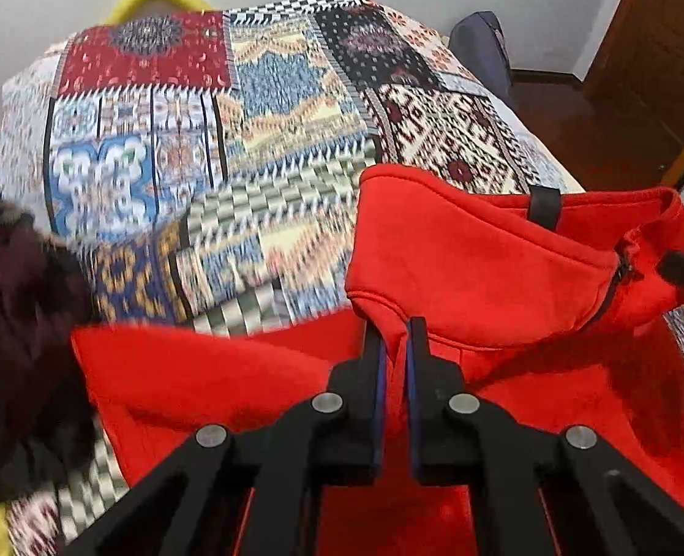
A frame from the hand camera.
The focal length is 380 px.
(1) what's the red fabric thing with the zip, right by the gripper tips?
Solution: a red garment, probably a jacket
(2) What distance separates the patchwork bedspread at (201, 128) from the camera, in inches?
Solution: about 15.2 inches
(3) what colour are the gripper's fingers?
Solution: mostly black
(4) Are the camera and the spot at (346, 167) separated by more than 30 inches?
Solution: no
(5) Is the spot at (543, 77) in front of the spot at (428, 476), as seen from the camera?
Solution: no
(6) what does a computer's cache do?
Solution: It keeps recently or often used data close at hand so it can be fetched faster.
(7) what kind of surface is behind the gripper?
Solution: It looks like a bed or similar surface covered with a patchwork-patterned cloth.
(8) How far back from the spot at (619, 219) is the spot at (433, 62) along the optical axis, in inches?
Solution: about 12.5 inches
